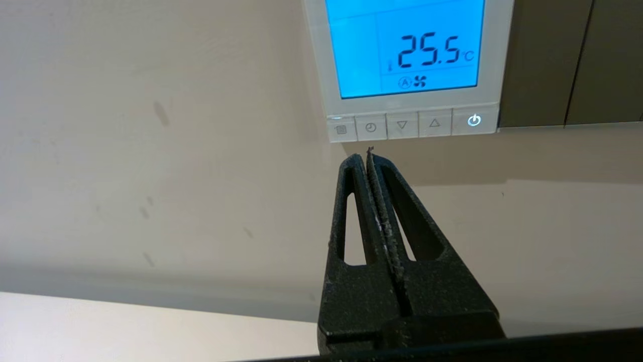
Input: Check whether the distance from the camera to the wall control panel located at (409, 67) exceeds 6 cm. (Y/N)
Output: Y
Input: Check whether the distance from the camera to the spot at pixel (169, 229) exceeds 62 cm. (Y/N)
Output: N
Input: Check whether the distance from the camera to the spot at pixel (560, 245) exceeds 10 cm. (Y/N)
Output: Y
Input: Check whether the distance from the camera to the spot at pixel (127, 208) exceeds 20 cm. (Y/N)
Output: Y
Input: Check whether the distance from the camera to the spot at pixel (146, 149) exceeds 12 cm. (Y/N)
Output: Y
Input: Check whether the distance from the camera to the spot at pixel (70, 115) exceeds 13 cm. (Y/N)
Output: Y
